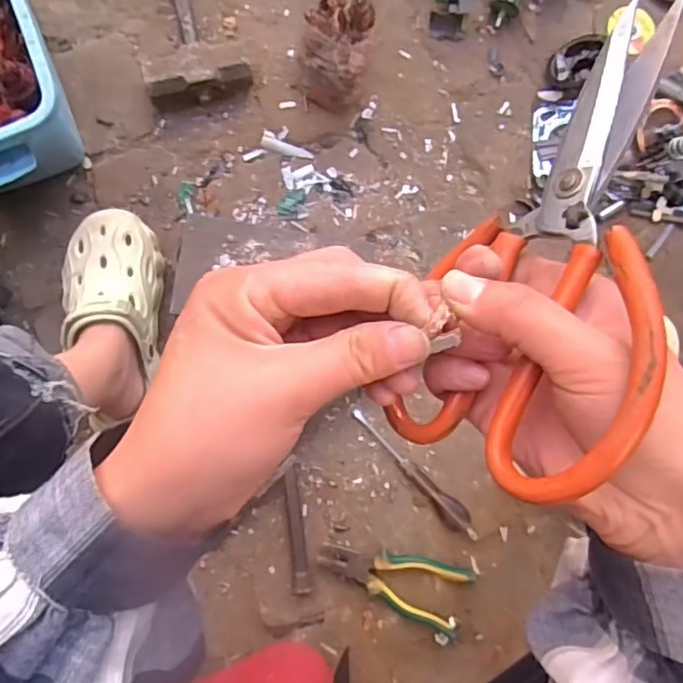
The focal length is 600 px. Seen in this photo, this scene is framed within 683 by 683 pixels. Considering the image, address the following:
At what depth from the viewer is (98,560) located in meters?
0.201

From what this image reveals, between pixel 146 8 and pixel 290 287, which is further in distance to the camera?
pixel 146 8

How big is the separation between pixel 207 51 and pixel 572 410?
66.9 cm

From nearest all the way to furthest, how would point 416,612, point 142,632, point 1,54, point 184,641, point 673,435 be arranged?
point 673,435, point 142,632, point 184,641, point 1,54, point 416,612

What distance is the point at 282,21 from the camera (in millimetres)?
756

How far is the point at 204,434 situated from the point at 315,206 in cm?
58.7

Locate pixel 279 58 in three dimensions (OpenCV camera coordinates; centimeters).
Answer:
(-7.8, -35.6, 75.2)

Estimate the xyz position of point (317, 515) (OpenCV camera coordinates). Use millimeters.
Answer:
(-29, 214, 735)

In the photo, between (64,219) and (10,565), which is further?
(64,219)

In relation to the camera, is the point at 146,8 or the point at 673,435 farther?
the point at 146,8

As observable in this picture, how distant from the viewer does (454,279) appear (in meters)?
0.213

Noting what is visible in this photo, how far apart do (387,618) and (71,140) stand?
0.691 m

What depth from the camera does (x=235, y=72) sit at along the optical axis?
0.715 m

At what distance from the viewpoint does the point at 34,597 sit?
20.2cm

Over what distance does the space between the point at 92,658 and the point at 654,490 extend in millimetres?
202

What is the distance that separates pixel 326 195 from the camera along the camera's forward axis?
0.751 metres

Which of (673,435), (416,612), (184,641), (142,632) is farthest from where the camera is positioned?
(416,612)

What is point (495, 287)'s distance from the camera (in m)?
0.207

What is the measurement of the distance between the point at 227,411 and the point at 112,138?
662 mm

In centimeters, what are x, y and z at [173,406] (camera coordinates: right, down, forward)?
(-5.7, 2.2, 20.3)

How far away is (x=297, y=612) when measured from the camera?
0.723 metres

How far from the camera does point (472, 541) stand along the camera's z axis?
737 millimetres

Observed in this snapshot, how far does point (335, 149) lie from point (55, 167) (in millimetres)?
340
